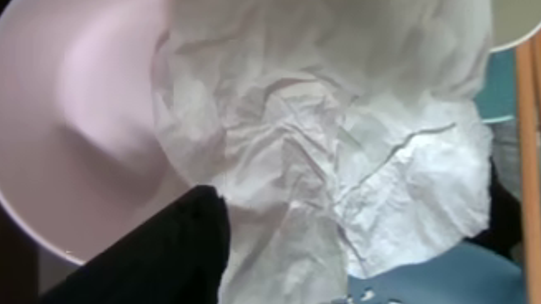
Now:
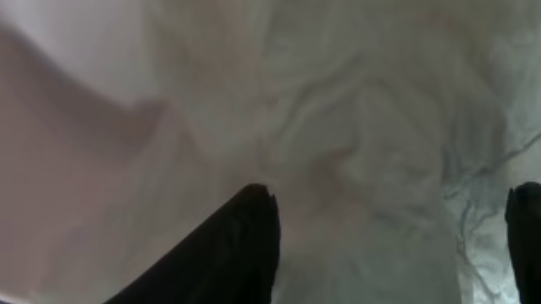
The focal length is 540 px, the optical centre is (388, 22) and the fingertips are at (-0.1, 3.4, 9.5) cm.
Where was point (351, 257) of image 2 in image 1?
[279, 234]
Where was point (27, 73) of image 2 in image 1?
[73, 153]
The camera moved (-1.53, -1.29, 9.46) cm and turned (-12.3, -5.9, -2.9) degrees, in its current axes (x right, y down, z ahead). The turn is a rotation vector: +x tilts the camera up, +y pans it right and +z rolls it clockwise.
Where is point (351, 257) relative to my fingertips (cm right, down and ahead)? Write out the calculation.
In image 1: (279, 234)
Lens distortion: small
Corrected for the turn = (279, 234) rotated by (12.3, 5.9, 2.9) degrees = (334, 103)
Parallax in y = 103 - 257 = -154 px
Pixels from centre = 103 - 22 = 81 px
Depth = (focal length * move down - pixels from centre * move ahead) / parallax = (540 * (-1.29) - 81 * 9.46) / (-154) = (-696.6 - 766.26) / (-154) = -1462.86 / (-154) = 9.5 cm
Right of the camera = (x - centre x) * depth / focal length = (351 - 388) * 9.5 / 540 = -0.7 cm
Down from the camera = (y - centre y) * depth / focal length = (257 - 22) * 9.5 / 540 = 4.1 cm
Offset = (right, down, depth) - fingertips = (-0.7, 4.1, 9.5) - (-0.1, 3.4, 9.5) = (-0.6, 0.7, 0.0) cm
Is that point where the fingertips would close? yes
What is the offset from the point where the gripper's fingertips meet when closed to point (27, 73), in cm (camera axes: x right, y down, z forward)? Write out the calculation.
In image 1: (73, 153)
Lens distortion: small
Corrected for the turn = (73, 153) rotated by (12.3, 5.9, 2.9) degrees = (147, 18)
Parallax in x = 147 - 27 = 120 px
Pixels from centre = 147 - 388 = -241 px
Depth = (focal length * move right - pixels from centre * move ahead) / parallax = (540 * (-1.53) - (-241) * 9.46) / 120 = (-826.2 - (-2279.86)) / 120 = 1453.66 / 120 = 12.1 cm
Right of the camera = (x - centre x) * depth / focal length = (27 - 388) * 12.1 / 540 = -8.1 cm
Down from the camera = (y - centre y) * depth / focal length = (73 - 22) * 12.1 / 540 = 1.1 cm
Offset = (right, down, depth) - fingertips = (-8.1, 1.1, 12.1) - (-0.1, 3.4, 9.5) = (-8.0, -2.3, 2.6) cm
Is that point where the fingertips would close? no
